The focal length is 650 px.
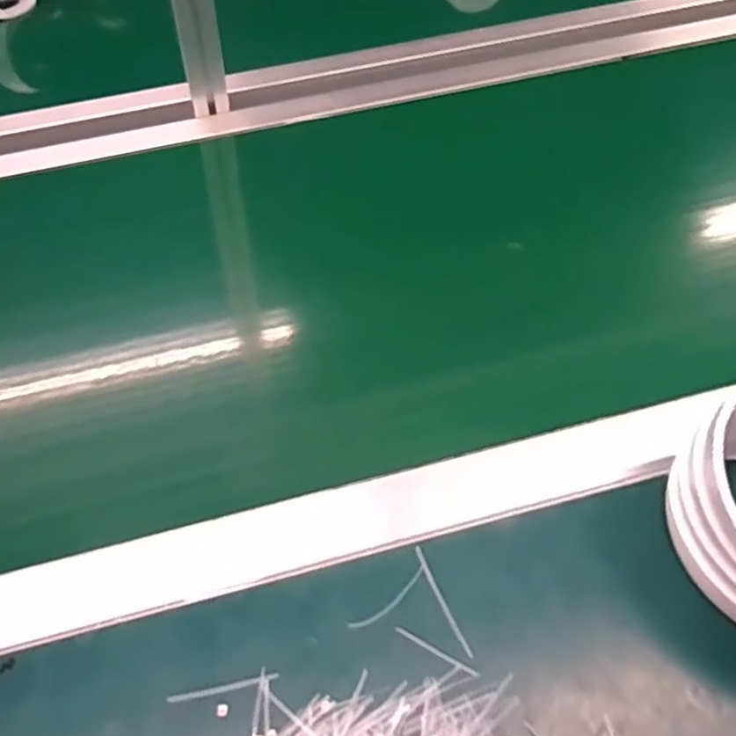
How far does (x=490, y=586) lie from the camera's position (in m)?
0.40

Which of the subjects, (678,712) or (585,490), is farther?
(585,490)

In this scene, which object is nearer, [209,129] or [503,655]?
[503,655]

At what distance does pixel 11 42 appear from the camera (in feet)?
2.81

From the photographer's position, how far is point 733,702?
14.91 inches

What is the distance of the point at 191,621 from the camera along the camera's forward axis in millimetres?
375

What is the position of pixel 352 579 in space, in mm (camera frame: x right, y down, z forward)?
(-15, 110, 395)

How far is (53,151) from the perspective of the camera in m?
0.65

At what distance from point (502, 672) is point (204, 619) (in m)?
0.15

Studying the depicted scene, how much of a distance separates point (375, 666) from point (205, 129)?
0.54 metres

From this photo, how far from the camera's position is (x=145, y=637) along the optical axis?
371 millimetres

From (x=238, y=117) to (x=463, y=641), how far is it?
554mm

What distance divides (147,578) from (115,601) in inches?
0.79

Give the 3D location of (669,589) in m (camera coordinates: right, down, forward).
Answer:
(0.153, 0.108, 0.403)

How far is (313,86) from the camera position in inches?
27.45

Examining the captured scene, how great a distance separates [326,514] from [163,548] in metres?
0.10

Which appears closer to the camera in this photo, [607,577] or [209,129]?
[607,577]

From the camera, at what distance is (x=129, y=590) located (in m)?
0.38

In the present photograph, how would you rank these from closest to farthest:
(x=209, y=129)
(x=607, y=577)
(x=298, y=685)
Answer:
(x=298, y=685) < (x=607, y=577) < (x=209, y=129)

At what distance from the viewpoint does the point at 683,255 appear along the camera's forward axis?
161.5 cm

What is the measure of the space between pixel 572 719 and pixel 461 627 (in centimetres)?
5.9

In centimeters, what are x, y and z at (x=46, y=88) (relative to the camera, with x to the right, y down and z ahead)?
(-54.6, -47.0, 94.8)

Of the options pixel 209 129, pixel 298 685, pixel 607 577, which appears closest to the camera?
pixel 298 685
